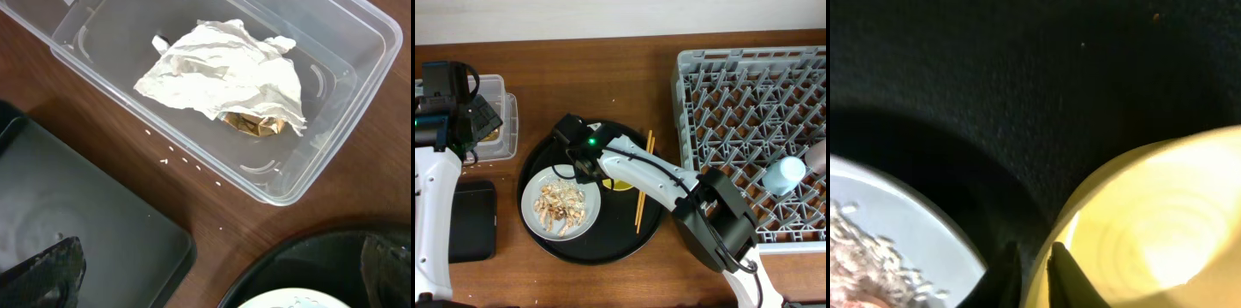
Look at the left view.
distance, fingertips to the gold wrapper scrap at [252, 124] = 21.6 cm
